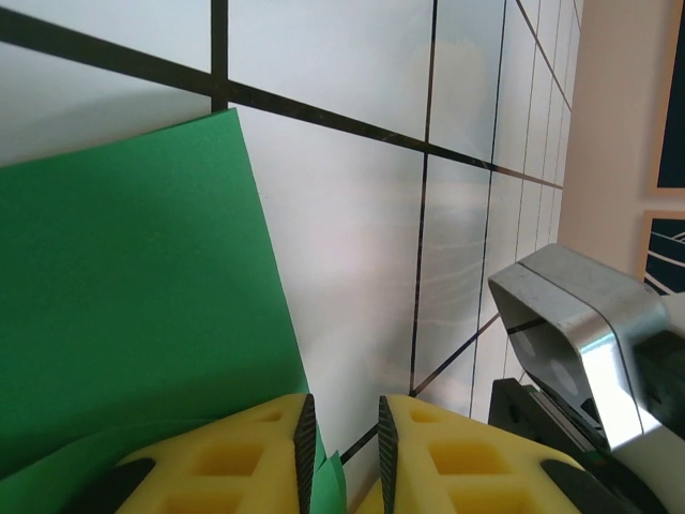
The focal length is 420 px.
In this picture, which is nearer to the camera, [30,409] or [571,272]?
[30,409]

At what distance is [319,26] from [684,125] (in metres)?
0.642

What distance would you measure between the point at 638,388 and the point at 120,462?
4.19 inches

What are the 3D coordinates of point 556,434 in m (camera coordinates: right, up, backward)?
(0.072, -0.058, -0.140)

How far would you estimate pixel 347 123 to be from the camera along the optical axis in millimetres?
113

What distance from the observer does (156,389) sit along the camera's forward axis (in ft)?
0.228

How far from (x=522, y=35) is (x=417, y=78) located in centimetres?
17.8

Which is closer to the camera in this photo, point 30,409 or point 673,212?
point 30,409

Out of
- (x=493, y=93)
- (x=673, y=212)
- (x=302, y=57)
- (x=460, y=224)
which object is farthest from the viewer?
(x=673, y=212)

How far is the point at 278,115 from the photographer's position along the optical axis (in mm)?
91

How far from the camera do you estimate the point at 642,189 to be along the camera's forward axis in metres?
0.567

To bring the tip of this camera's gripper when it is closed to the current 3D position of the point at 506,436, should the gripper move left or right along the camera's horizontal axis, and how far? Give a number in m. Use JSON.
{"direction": "right", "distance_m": 0.027}

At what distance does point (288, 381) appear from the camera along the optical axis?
0.100m

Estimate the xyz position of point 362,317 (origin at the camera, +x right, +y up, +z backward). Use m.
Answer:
(0.007, -0.018, -0.132)

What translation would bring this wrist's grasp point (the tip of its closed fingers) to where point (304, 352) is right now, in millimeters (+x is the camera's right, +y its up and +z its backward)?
(-11, 10, -15)

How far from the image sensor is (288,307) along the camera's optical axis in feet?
0.332

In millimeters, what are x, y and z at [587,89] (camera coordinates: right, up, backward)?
(343, 237, -583)

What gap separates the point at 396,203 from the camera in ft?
0.473

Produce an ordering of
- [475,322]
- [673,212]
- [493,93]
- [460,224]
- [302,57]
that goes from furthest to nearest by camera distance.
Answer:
[673,212] → [475,322] → [493,93] → [460,224] → [302,57]

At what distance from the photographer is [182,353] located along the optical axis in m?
0.073

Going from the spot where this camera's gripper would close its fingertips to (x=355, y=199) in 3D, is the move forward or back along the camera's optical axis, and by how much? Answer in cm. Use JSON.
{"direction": "forward", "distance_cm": 2.8}

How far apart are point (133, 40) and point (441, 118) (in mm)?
131

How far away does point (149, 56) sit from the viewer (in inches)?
2.55

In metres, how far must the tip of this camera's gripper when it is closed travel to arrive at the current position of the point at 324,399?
0.027

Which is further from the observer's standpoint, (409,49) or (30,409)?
(409,49)

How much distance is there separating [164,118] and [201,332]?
1.47 inches

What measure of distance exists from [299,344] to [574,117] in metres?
0.635
